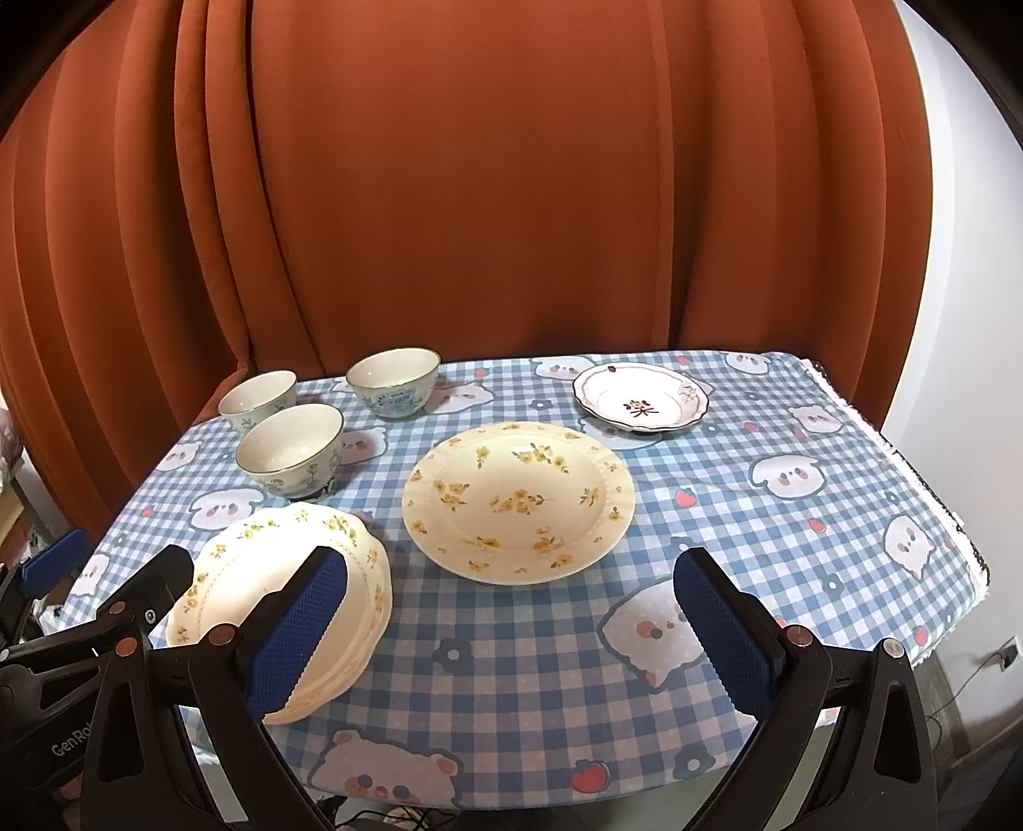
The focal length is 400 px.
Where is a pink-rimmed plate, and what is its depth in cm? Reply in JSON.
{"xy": [633, 396], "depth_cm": 52.7}
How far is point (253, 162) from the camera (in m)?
0.388
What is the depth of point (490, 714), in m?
0.215
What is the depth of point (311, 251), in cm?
50.8
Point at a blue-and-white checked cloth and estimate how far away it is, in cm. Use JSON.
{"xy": [491, 697], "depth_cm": 22.6}
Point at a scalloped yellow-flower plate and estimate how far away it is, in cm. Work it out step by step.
Position in the image: (513, 503)
Edge pixels: (403, 503), (634, 503)
Span in pixels = 634 - 403 = 231 px
Physical span ≈ 20.3 cm
Distance = focal length · physical span / span in pixels = 400 · 20.3 / 231 = 35.2 cm
